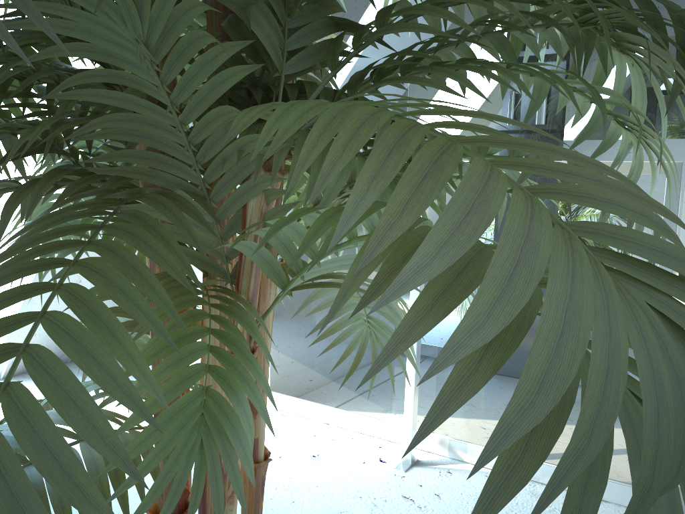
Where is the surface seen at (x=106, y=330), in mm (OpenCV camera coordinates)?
(-139, 44, 351)

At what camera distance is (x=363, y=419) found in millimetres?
1900

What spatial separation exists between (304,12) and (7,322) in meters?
0.34

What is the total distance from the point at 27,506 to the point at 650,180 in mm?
1493

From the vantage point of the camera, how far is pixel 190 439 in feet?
1.27

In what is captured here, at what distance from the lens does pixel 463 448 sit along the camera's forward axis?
1.73 m

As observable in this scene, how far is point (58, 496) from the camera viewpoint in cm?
45

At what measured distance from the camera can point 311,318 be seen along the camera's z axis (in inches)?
78.2

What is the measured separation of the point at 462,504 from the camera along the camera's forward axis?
1.49m

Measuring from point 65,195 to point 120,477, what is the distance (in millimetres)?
238

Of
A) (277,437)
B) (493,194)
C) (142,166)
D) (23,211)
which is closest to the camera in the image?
(493,194)

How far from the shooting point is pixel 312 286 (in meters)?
0.60

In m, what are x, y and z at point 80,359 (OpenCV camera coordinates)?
(-0.14, 0.06, 0.32)

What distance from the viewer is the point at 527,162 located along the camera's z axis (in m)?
0.24

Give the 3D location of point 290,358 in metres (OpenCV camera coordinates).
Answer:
(-0.18, 0.35, 2.04)

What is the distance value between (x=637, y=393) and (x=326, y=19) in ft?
1.35

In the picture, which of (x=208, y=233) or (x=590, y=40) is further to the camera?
(x=590, y=40)

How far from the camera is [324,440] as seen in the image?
185 cm

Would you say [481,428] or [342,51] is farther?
[481,428]

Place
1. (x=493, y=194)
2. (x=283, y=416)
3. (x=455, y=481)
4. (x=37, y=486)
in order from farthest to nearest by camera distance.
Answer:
(x=283, y=416)
(x=455, y=481)
(x=37, y=486)
(x=493, y=194)

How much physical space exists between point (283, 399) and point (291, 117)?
1.88 metres

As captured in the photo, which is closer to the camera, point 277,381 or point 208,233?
point 208,233

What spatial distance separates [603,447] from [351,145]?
0.14 metres
